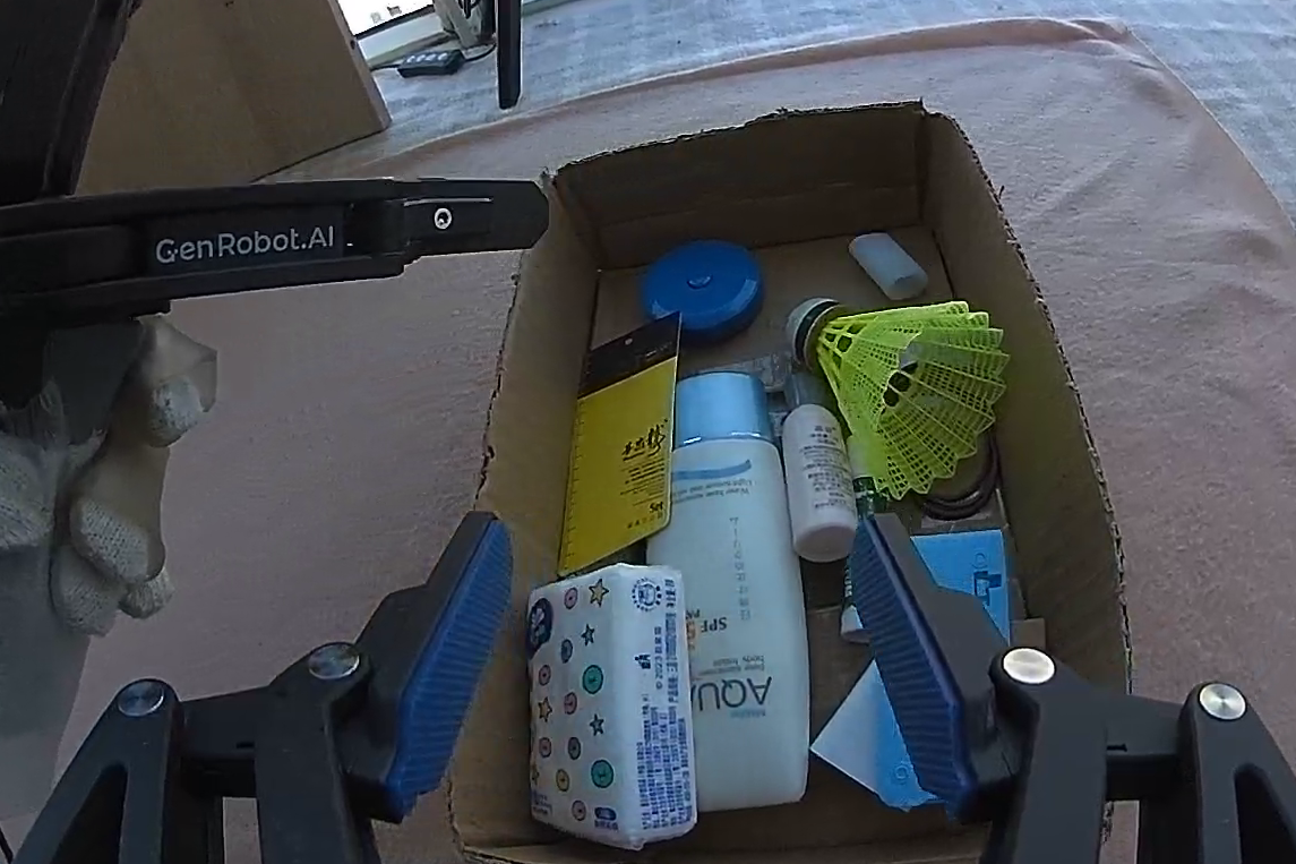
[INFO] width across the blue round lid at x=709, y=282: 49 mm
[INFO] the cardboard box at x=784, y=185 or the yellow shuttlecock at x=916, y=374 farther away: the cardboard box
